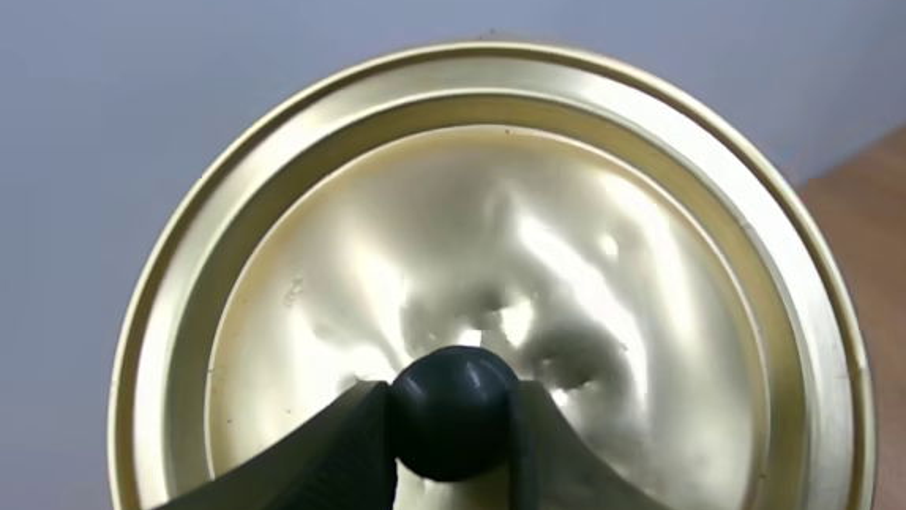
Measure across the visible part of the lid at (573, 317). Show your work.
Real size ≈ 16.8 cm
Opposite edges: (155, 252), (866, 364)
Size in the image = √((866 − 155)² + (364 − 252)²) = 720 px
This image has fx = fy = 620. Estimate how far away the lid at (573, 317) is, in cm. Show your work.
Distance = focal length × real size / size in the image = 620 × 16.8 / 720 = 14.5 cm
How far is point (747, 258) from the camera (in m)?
0.145
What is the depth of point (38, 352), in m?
0.308
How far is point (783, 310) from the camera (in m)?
0.140
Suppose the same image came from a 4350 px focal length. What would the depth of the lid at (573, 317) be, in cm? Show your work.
Distance = focal length × real size / size in the image = 4350 × 16.8 / 720 = 101.5 cm
